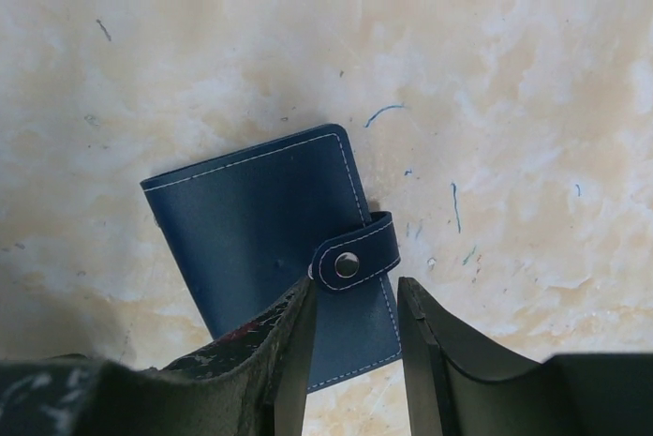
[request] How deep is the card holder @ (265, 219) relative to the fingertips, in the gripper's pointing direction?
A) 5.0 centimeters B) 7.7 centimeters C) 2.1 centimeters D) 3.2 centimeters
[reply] C
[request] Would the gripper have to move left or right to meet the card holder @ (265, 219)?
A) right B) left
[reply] B
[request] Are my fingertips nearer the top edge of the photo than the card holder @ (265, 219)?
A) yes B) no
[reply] B
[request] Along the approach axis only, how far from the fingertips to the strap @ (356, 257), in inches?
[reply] 0.5 inches
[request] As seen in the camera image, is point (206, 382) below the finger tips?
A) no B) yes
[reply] B
